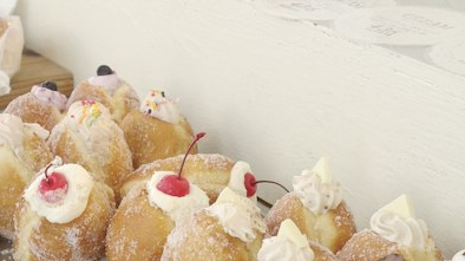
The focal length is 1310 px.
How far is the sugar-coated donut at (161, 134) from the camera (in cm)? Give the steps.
Endpoints: (152, 90), (174, 158)
Actual span ≈ 7.7 cm
Span in the image = √((174 - 152)² + (158 - 90)²) = 71 px
Depth = focal length · actual span / span in the image = 1310 · 7.7 / 71 = 142.1 cm
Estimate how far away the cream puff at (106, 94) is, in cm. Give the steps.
Endpoints: (79, 83), (121, 123)
Actual span ≈ 6.5 cm
Span in the image = √((121 - 79)² + (123 - 83)²) = 58 px
Depth = focal length · actual span / span in the image = 1310 · 6.5 / 58 = 146.8 cm
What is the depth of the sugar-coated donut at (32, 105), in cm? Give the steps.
Endpoints: (13, 97), (57, 123)
Actual span ≈ 5.8 cm
Span in the image = √((57 - 13)² + (123 - 97)²) = 51 px
Depth = focal length · actual span / span in the image = 1310 · 5.8 / 51 = 149.0 cm
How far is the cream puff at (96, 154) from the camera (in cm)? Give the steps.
Endpoints: (51, 128), (128, 181)
Actual span ≈ 9.5 cm
Span in the image = √((128 - 51)² + (181 - 128)²) = 93 px
Depth = focal length · actual span / span in the image = 1310 · 9.5 / 93 = 133.8 cm
